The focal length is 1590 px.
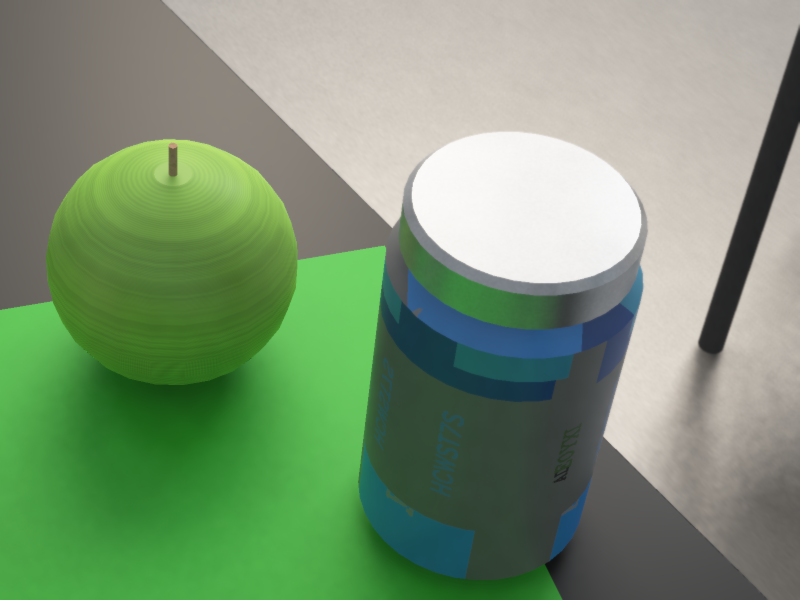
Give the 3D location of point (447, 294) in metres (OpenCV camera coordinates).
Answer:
(0.011, -0.001, 0.371)

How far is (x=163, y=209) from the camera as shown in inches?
17.28

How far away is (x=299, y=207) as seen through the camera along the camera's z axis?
0.547m

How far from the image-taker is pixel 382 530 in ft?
1.436

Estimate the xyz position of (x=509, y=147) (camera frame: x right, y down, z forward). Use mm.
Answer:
(27, -38, 397)

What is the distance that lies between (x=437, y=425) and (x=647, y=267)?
4.667 feet

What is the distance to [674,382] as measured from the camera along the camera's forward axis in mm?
1664

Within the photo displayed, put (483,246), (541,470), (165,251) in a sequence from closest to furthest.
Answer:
(483,246) → (541,470) → (165,251)

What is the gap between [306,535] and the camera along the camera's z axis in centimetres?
44.6

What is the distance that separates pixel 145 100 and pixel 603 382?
0.835 feet

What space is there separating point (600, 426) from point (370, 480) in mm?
66

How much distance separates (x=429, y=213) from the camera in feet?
1.233

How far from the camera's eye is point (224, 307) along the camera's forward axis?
0.442m

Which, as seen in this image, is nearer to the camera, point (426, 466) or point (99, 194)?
point (426, 466)

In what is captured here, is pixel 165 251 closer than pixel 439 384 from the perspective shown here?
No

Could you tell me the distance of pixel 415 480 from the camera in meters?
0.414

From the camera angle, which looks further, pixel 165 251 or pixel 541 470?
pixel 165 251

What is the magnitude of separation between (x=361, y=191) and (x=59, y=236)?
1.393 metres

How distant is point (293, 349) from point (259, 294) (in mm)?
51

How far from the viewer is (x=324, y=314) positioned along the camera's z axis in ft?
1.672

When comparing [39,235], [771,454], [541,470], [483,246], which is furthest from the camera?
[771,454]

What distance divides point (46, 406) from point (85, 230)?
61 mm

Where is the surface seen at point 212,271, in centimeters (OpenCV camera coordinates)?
(-5.2, -0.8, 43.8)
